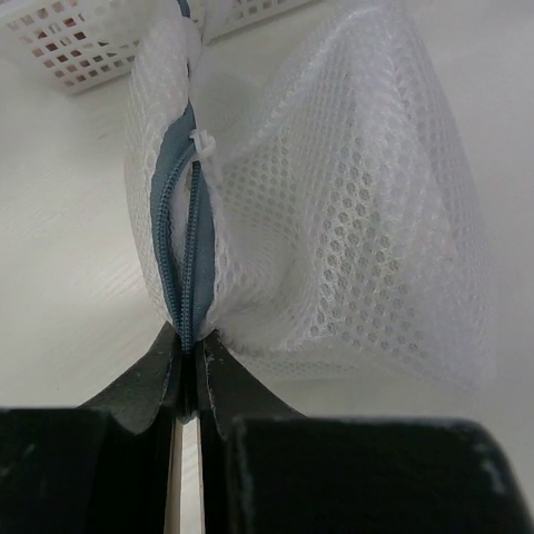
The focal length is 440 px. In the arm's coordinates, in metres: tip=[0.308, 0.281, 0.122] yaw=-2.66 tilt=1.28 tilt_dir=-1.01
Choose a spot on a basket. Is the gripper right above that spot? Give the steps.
Basket: at (75, 45)
Where the gripper would land: (191, 329)
Error right in the image ≈ -0.095 m
Error up in the image ≈ 0.213 m
Image right, in the arm's axes = (cos(yaw), sin(yaw)) = (cos(-2.66), sin(-2.66)) = (-0.886, -0.463)
Image up, in the arm's axes = (-sin(yaw), cos(yaw)) = (0.463, -0.886)
Move = error right · image right + error up · image up = -0.095 · (-0.886, -0.463) + 0.213 · (0.463, -0.886) = (0.183, -0.145) m
Goal = tip + move = (0.308, 0.281) + (0.183, -0.145) = (0.491, 0.136) m
Length of the move = √(0.183² + (-0.145)²) = 0.233 m
Lined up (within 0.02 m)? 0.233 ≥ 0.02, so no
